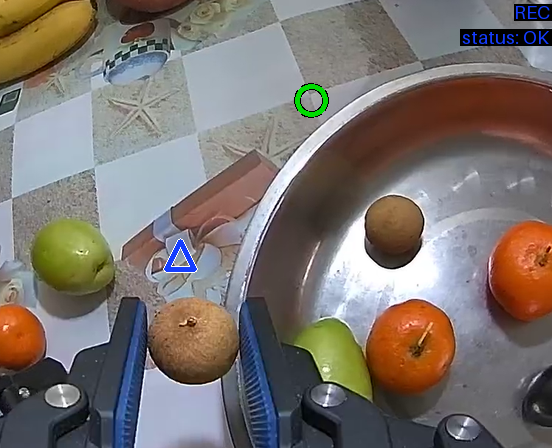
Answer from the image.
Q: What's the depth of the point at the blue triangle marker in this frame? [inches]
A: Depth: 8.9 inches.
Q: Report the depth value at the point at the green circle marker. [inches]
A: 9.5 inches from the camera.
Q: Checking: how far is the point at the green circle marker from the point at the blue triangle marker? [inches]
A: About 4.3 inches, straight-line.
